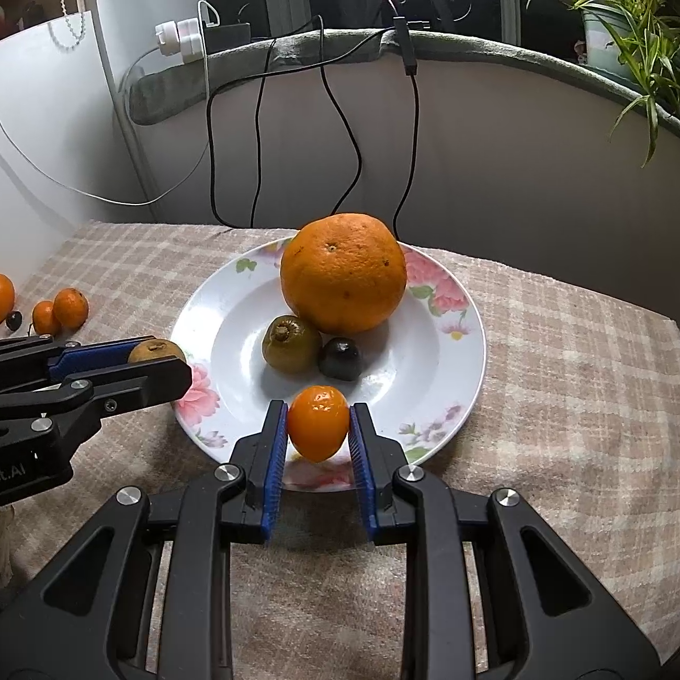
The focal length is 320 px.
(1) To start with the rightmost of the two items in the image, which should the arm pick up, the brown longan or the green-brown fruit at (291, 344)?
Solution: the green-brown fruit
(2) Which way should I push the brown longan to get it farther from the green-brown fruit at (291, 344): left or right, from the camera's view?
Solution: left
